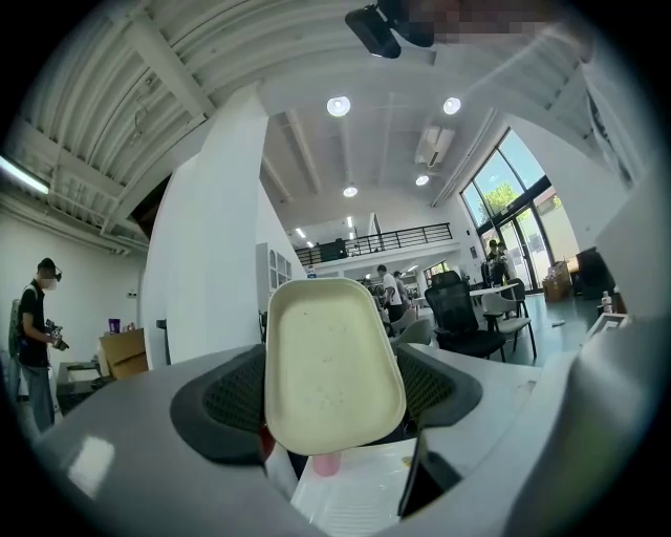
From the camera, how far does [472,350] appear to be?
36.20 inches

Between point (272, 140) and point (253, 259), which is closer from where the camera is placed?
point (253, 259)

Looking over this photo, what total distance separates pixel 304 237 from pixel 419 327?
648.3cm

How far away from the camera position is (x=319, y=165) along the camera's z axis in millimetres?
5560

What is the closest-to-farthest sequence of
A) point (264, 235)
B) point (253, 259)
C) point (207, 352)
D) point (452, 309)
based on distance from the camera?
point (207, 352) < point (253, 259) < point (452, 309) < point (264, 235)

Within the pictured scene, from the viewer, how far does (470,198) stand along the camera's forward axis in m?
4.77

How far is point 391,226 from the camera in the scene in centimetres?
651.9

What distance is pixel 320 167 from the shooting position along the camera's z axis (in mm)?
5648

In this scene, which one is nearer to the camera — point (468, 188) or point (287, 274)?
point (287, 274)

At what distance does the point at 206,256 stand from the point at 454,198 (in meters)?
7.79

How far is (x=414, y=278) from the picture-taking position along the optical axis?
7.13 m

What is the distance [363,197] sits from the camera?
6740 millimetres

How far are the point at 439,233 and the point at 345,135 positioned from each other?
5.39m

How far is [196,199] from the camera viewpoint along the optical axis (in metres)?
0.41

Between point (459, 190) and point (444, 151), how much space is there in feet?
6.24

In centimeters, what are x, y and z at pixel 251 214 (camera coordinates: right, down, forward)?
(-35.2, -22.7, 60.6)

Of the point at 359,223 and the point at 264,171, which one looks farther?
the point at 359,223

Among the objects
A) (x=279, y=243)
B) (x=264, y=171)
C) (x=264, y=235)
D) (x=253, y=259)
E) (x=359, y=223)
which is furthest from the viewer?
(x=359, y=223)

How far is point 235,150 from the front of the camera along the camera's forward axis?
1.658 feet

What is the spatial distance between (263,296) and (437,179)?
25.209 feet

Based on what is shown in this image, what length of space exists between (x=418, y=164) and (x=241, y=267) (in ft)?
23.88

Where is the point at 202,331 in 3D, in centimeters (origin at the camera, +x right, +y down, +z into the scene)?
(-32.4, 15.8, 30.8)

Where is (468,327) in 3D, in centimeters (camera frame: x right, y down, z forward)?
(140.8, 62.9, 131.1)
